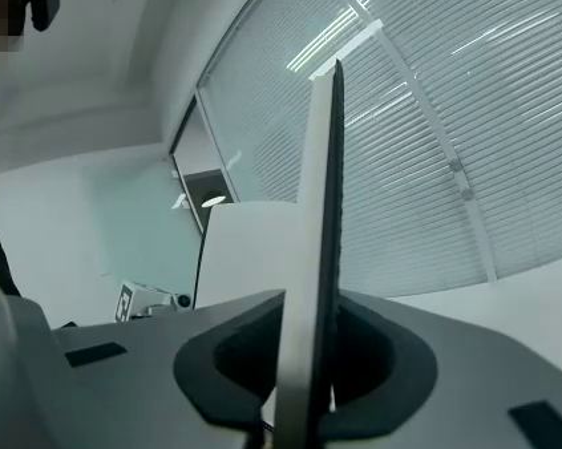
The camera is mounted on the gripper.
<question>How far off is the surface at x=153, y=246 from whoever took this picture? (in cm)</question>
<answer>About 187.5cm from the camera.</answer>
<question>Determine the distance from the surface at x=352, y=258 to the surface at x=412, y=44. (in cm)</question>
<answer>Roughly 92.7cm in a straight line.</answer>
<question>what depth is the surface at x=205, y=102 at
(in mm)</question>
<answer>It's 1345mm away.</answer>
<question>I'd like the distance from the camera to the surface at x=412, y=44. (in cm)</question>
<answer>I'd estimate 43.1cm.</answer>
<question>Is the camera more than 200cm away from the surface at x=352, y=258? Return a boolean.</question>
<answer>False</answer>
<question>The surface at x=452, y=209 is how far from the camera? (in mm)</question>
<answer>I'd say 558mm.</answer>
